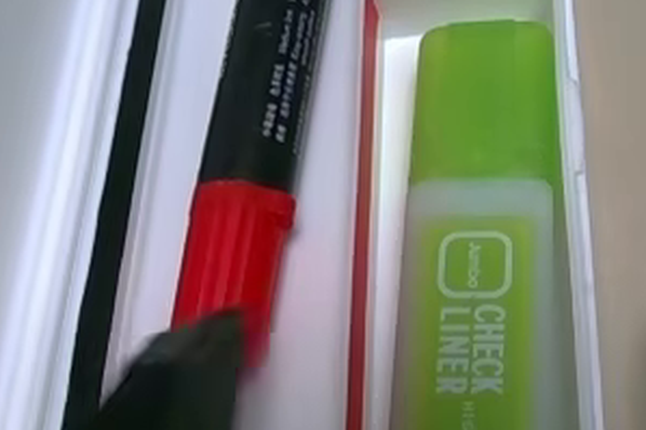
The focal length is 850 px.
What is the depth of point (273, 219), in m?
0.148
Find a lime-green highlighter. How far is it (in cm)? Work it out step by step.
Position in the image: (474, 422)
Opposite edges: (398, 334), (556, 345)
Size in the image = sqrt((556 - 398)**2 + (345 - 334)**2) = 158 px
Actual size ~ 2.5 cm
Depth = focal length * actual size / size in the image = 850 * 2.5 / 158 = 13.4 cm
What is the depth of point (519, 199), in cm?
13.9
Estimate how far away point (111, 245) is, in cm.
15.5
